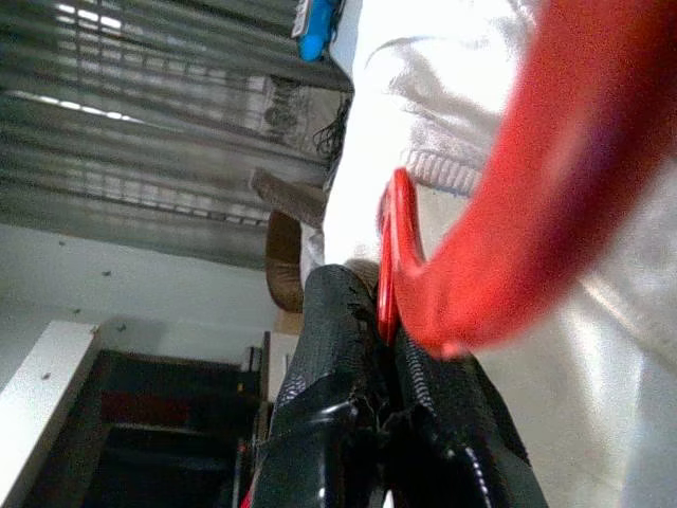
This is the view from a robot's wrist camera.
Tell me the distance from the viewpoint to pixel column 331, row 373. Give it in cm. Tell me briefly.
From the viewpoint of this photo, pixel column 331, row 373 is 6.3 cm away.

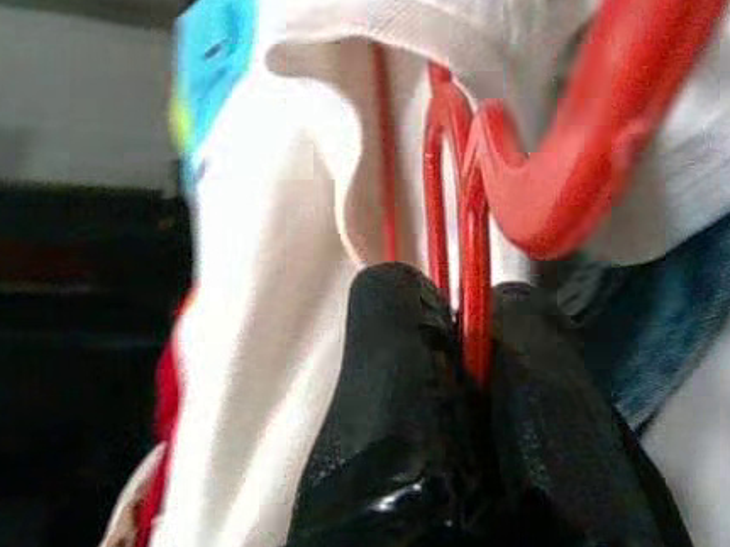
Tell me the distance from the viewpoint to pixel column 398, row 232. Give it in cm. Tell me briefly.
From the viewpoint of this photo, pixel column 398, row 232 is 14.9 cm away.

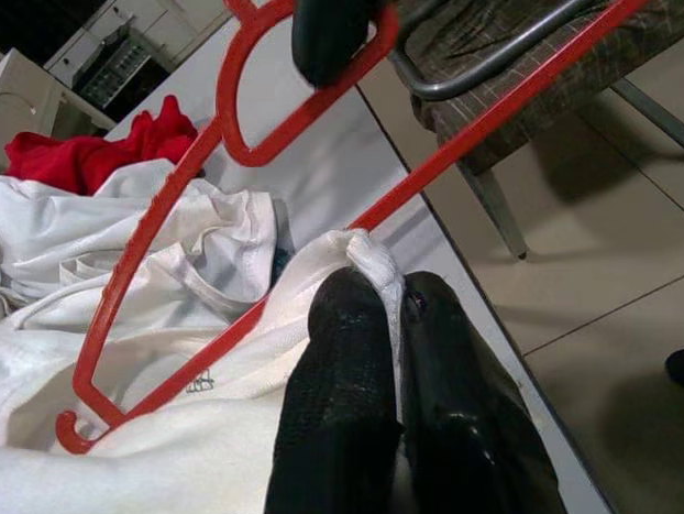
Tell me the distance from the viewpoint to pixel column 350, row 179. Give it in cm. Tell me briefly.
From the viewpoint of this photo, pixel column 350, row 179 is 23.4 cm away.

